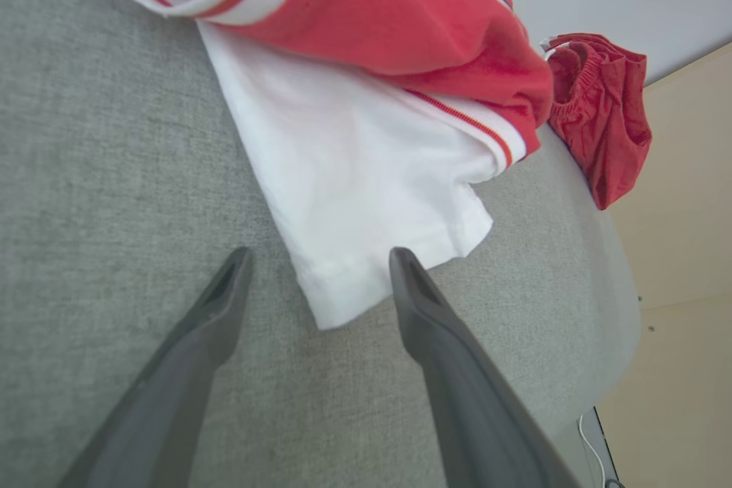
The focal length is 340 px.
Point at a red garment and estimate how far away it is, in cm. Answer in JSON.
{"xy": [597, 120], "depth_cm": 31.4}
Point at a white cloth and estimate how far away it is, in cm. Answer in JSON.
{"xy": [366, 166], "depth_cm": 12.8}
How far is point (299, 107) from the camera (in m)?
0.113
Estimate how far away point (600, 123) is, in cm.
31.4
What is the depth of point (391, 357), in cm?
12.3
